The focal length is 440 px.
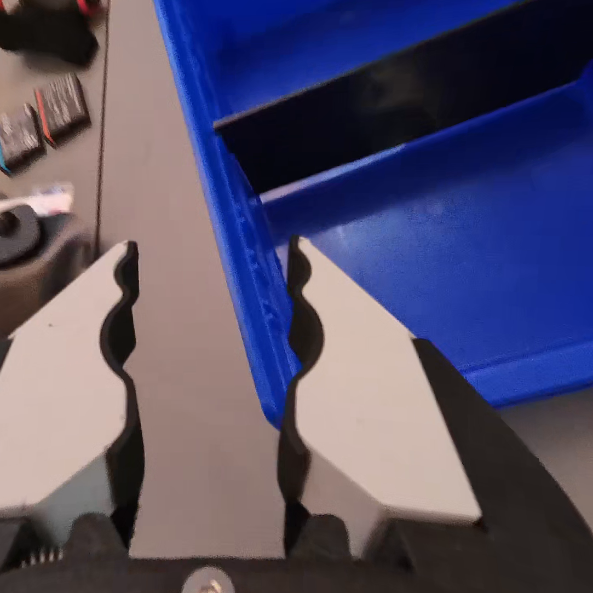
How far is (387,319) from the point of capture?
0.103 metres

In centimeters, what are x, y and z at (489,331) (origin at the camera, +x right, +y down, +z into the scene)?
(9.1, 1.7, 24.6)

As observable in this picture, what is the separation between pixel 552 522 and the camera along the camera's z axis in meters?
0.068

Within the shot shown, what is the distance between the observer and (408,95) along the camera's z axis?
232mm

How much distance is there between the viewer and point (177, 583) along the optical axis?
0.160 ft

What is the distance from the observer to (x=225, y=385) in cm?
25.3

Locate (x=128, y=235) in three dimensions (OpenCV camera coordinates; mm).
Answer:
(-120, -42, 288)

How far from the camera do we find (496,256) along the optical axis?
0.255 meters

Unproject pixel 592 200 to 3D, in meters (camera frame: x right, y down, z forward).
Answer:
(0.143, -0.049, 0.258)

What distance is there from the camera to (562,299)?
24.6 cm

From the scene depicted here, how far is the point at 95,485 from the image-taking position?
0.063m

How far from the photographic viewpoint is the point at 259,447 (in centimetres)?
24.2
